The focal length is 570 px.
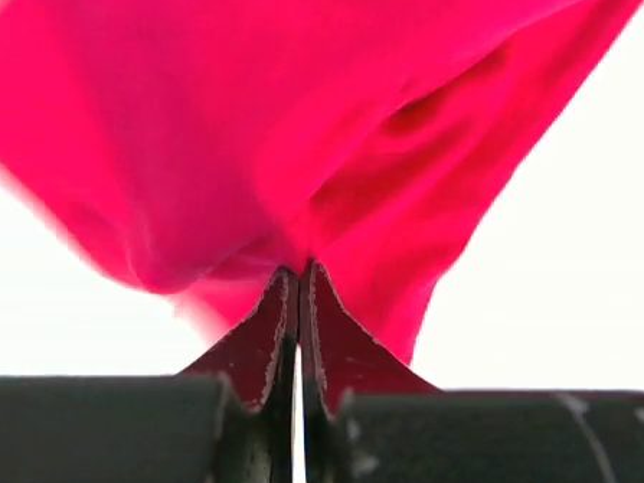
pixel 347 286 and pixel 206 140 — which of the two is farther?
pixel 347 286

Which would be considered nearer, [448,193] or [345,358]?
[345,358]

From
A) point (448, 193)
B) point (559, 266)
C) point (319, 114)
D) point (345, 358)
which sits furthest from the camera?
point (559, 266)

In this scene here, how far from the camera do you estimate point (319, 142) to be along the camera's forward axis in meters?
0.169

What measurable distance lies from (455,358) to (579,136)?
0.116 metres

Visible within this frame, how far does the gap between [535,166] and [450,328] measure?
0.083 meters

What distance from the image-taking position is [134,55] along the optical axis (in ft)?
0.517

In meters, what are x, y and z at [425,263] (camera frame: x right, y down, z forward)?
(0.036, 0.007, 0.201)

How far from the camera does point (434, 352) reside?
270mm

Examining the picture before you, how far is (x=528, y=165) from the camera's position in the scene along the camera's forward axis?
0.747 ft

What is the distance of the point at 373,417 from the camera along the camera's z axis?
0.108ft

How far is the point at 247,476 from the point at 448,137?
0.481ft

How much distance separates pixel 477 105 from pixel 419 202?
0.036 m

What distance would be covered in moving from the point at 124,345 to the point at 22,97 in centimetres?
11.9

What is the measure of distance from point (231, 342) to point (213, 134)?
0.090m

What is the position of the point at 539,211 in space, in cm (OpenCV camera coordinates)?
(9.2, -1.3, 24.0)

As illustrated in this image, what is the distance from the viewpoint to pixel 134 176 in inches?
6.83

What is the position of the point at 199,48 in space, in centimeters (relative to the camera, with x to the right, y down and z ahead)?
(-3.5, -5.5, 15.7)

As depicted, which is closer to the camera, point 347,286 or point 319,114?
point 319,114

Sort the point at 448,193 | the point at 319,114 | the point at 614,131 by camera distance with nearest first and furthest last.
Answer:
the point at 319,114, the point at 448,193, the point at 614,131

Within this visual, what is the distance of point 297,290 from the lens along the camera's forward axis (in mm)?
123

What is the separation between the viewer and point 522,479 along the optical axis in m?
0.031

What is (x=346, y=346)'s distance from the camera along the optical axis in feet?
0.297
